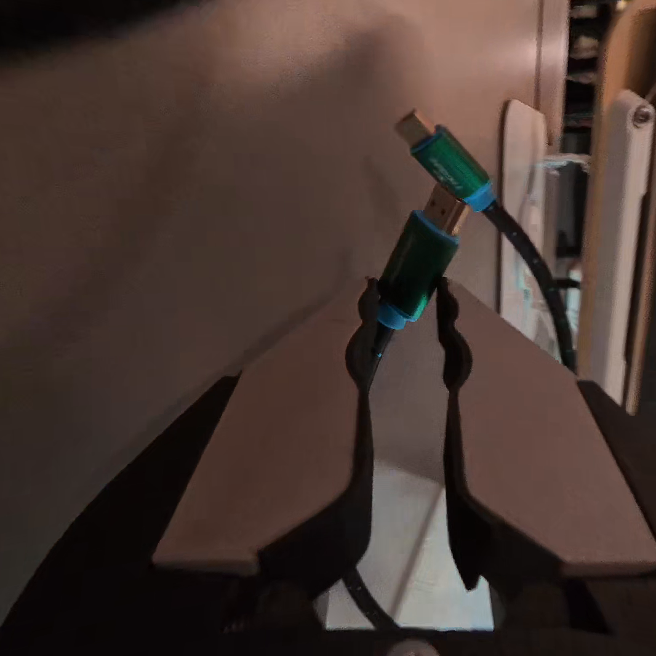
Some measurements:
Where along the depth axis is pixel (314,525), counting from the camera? 6.9 cm
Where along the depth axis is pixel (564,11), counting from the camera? 52.1 cm
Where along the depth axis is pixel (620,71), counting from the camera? 26.1 cm
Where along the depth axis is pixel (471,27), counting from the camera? 27.4 cm
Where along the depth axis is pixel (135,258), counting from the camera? 11.4 cm
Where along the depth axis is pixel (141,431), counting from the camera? 11.9 cm
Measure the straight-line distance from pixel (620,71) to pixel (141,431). 30.6 cm
